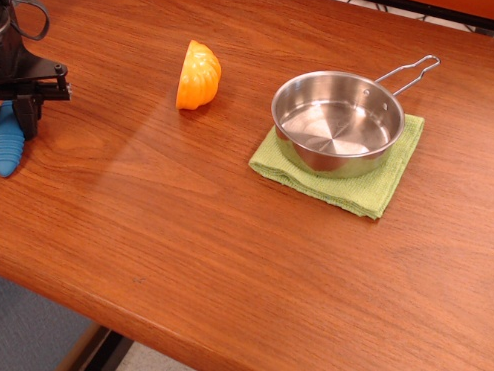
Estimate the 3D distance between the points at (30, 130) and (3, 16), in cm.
10.0
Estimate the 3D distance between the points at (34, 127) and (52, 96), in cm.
3.2
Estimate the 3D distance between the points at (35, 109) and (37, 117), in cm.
1.0
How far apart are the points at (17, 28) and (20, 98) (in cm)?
5.4
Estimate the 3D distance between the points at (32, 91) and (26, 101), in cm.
0.9
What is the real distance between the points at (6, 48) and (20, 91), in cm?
4.1
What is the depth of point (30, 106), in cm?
46.0
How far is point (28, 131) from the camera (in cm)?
48.3
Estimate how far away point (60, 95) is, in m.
0.467
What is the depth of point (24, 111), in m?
0.464
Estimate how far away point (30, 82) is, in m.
0.457
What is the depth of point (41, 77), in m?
0.447
